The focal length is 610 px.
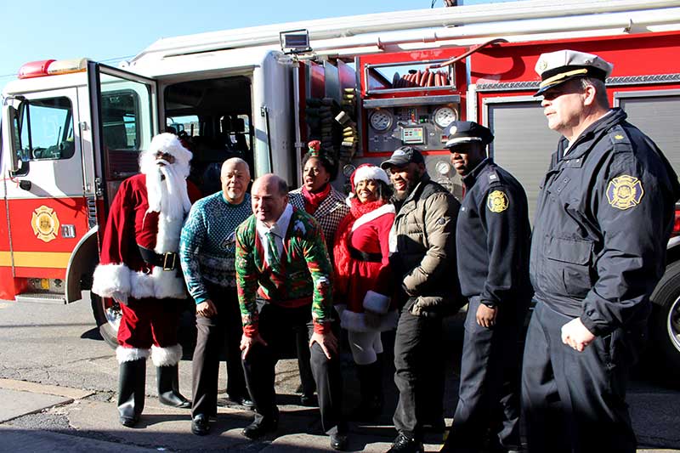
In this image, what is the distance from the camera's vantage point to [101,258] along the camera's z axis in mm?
4141

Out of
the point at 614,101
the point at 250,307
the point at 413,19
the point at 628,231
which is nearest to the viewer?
the point at 628,231

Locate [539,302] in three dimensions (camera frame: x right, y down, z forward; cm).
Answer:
(85, 33, 262)

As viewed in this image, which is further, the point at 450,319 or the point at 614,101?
the point at 450,319

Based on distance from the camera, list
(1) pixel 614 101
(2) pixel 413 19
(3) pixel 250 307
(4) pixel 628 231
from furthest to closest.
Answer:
(2) pixel 413 19
(1) pixel 614 101
(3) pixel 250 307
(4) pixel 628 231

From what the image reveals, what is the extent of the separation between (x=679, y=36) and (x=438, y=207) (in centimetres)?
250

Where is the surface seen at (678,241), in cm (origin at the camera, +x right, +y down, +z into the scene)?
(236, 11, 427)

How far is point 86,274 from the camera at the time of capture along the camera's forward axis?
5.57 meters

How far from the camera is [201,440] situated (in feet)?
12.3

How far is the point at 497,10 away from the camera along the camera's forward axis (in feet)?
18.3

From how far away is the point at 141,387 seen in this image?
4051 mm

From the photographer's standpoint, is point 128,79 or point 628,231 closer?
point 628,231

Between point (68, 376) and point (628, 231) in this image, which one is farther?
point (68, 376)

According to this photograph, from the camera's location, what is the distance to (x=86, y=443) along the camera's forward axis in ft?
12.1

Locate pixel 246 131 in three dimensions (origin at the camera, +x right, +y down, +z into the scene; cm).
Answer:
(-100, -103, 661)

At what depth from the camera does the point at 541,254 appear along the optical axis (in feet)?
8.18

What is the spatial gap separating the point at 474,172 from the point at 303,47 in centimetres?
237

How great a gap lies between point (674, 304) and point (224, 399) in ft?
10.9

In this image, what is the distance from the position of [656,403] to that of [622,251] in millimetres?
2677

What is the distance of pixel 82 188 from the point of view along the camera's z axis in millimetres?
5477

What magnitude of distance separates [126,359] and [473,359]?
2255 mm

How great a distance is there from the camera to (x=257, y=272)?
365 centimetres

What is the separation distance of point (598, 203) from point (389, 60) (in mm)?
3095
